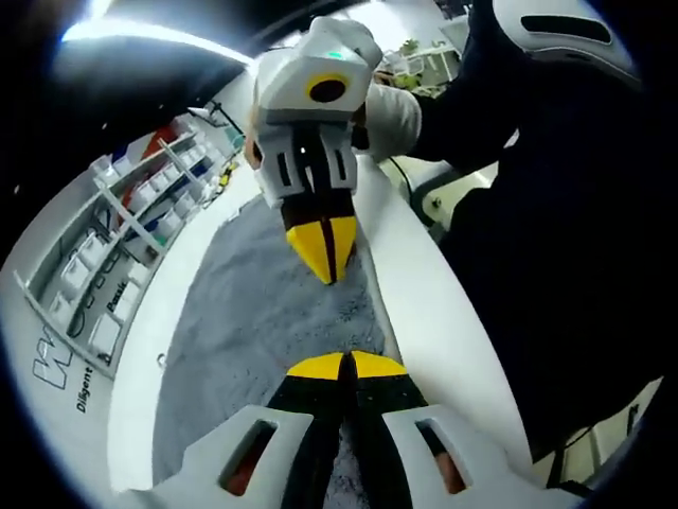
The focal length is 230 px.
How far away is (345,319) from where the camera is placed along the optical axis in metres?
0.14

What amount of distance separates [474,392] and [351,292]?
0.340ft

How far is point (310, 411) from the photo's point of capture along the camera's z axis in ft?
0.20

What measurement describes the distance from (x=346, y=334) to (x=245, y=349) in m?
0.10

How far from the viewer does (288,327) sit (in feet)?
0.53

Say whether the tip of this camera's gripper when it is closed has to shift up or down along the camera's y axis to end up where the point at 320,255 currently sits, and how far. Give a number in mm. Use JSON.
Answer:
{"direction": "up", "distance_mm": 49}

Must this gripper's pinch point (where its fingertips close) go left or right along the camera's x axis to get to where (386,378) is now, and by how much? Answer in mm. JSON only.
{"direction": "right", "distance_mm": 20}

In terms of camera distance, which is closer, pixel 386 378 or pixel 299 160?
pixel 386 378

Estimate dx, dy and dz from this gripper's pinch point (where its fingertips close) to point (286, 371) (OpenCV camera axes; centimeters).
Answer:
(-3.6, 3.0, 1.0)

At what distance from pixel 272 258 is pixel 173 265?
2.179 ft

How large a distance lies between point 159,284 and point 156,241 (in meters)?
1.91

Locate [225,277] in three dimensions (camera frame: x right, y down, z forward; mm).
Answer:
(-165, 34, 282)

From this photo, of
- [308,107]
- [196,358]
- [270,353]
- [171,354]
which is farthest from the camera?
[171,354]

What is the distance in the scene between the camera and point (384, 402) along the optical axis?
0.07 metres

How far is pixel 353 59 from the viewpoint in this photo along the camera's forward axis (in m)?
0.10

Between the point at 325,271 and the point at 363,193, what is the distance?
0.371ft

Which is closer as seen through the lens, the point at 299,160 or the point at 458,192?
the point at 299,160

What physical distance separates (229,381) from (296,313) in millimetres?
89

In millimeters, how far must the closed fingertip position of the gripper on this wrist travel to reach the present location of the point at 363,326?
18

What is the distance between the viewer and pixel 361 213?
0.21m

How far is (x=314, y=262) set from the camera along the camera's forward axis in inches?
6.15

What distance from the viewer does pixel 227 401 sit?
13.7cm

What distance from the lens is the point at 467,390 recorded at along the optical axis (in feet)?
0.26

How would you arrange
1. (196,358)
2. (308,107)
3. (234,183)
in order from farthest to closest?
1. (234,183)
2. (196,358)
3. (308,107)

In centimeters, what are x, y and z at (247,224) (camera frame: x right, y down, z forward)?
(-17.0, -5.1, 37.1)

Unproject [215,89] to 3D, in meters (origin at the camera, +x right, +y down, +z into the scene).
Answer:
(-3.098, -3.969, 3.701)

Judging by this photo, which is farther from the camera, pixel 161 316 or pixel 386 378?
pixel 161 316
